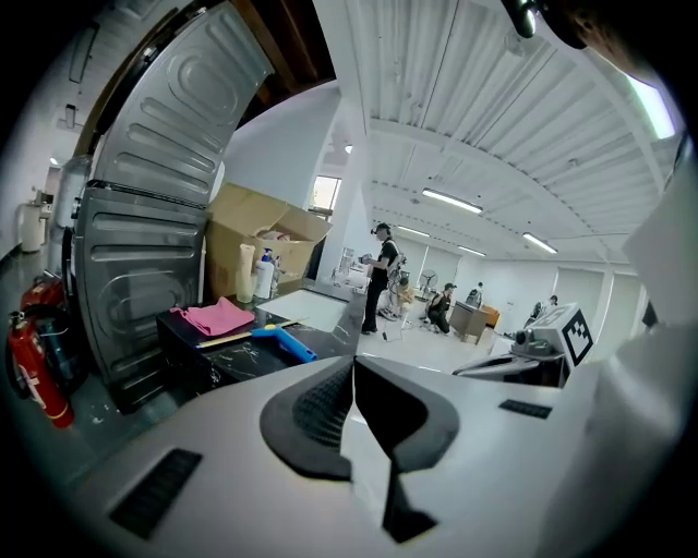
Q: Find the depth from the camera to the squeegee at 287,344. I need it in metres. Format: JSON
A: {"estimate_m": 0.330}
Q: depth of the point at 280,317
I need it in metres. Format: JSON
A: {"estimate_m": 0.497}
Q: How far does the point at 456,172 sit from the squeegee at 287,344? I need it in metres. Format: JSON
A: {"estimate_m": 3.200}
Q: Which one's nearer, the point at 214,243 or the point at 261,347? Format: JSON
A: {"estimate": "point at 261,347"}
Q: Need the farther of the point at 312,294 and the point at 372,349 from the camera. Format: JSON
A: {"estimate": "point at 372,349"}
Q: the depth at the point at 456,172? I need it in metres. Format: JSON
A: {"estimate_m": 2.132}
